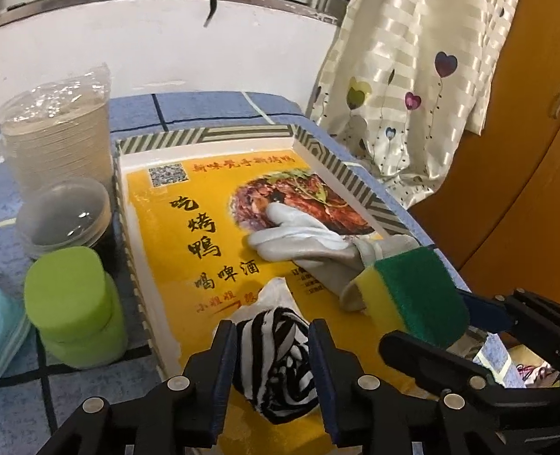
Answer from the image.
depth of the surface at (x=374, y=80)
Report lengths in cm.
The surface at (x=374, y=80) has a depth from the camera of 55.2 cm.
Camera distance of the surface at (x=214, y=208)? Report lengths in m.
The estimated depth of the surface at (x=214, y=208) from the camera is 0.254 m.
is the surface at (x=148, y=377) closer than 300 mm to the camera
yes
